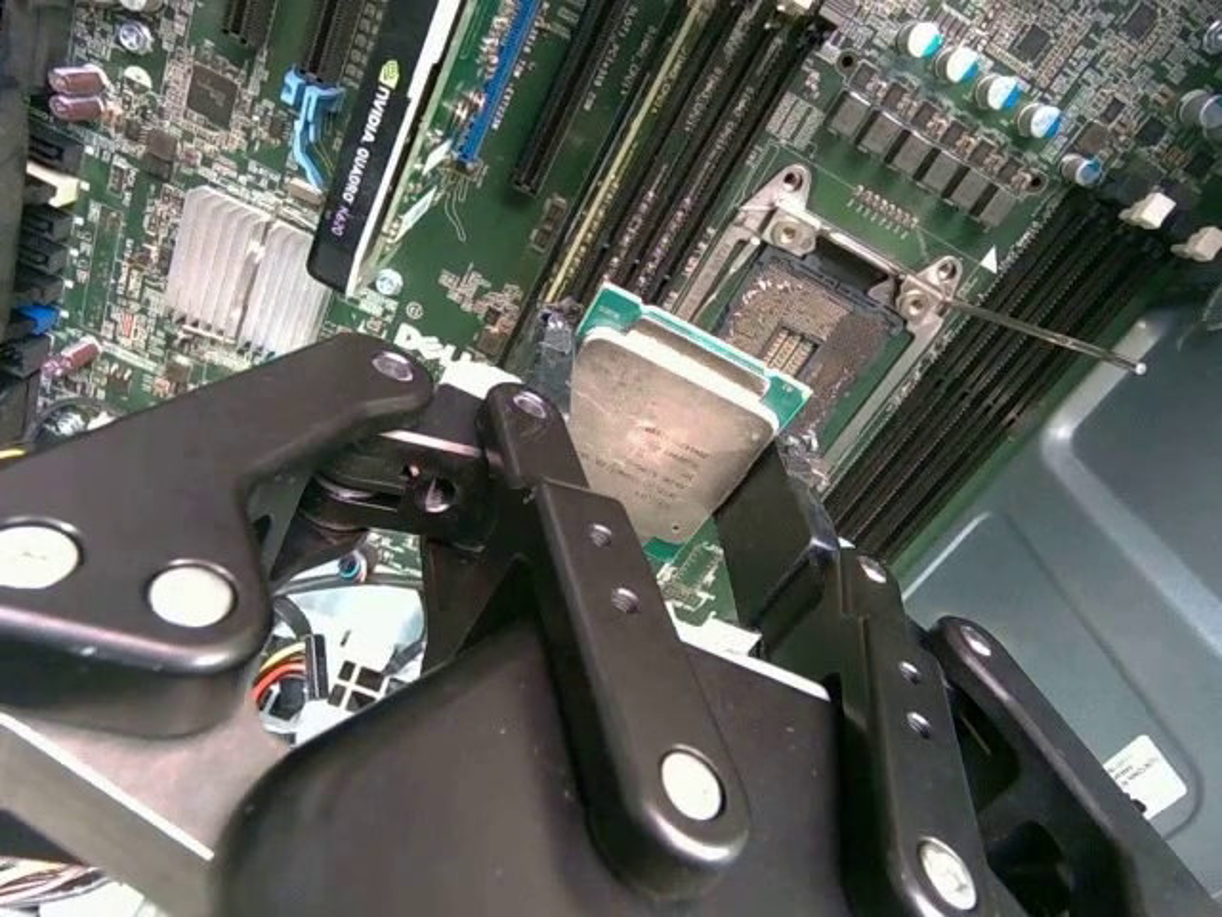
By my estimate, the finned silver heatsink at (243, 287) is 22 centimetres from the camera.
The finned silver heatsink at (243, 287) is roughly 4 centimetres across.
